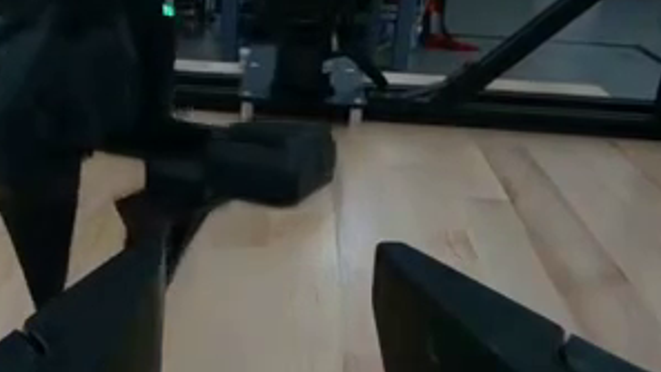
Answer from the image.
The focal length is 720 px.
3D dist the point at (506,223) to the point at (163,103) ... 13.9 in.
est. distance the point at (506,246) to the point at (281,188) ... 12.7 in.
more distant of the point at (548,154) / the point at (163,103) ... The point at (548,154).
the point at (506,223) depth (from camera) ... 21.8 in.
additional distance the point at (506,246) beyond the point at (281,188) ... 11.5 in.
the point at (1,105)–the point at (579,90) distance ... 29.3 in.
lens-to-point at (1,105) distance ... 7.7 in.
